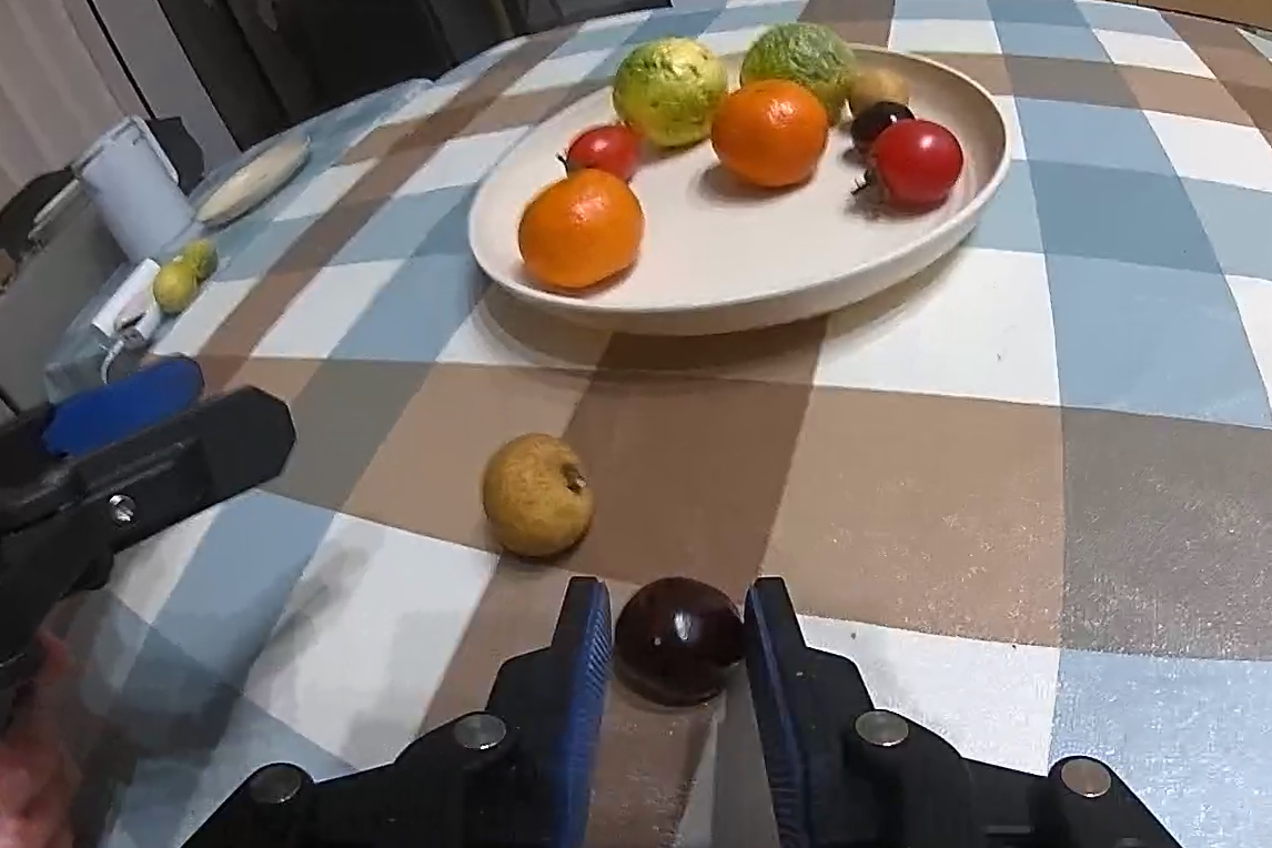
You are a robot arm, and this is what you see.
For a 0.04 m opening, is the tan fruit located at [537, 496] narrow enough? Reply YES or NO.
=> YES.
how far is it the tan fruit located at [537, 496] to the checked tablecloth located at [1140, 446]
=> ~0.166 m.
camera to the checked tablecloth located at [1140, 446] distance pls
=> ~0.159 m.
Camera-to-tan fruit located at [537, 496] range?
=> ~0.170 m.
